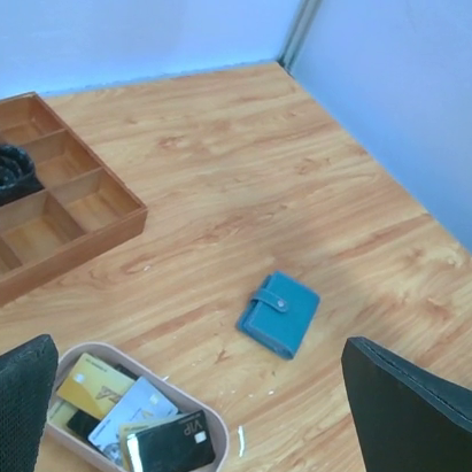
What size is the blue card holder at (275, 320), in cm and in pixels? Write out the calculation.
Actual span ≈ 7.9 cm
Edges: (253, 297), (307, 329)
Span in pixels = √((307 − 253)² + (329 − 297)²) = 63 px
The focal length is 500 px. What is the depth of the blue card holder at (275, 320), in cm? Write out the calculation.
Distance = focal length × actual span ÷ span in pixels = 500 × 7.9 ÷ 63 = 62.7 cm
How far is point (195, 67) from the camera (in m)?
0.942
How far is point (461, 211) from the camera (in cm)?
87.4
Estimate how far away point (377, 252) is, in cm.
77.0
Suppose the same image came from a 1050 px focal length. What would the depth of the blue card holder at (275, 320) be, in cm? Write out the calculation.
Distance = focal length × actual span ÷ span in pixels = 1050 × 7.9 ÷ 63 = 131.7 cm
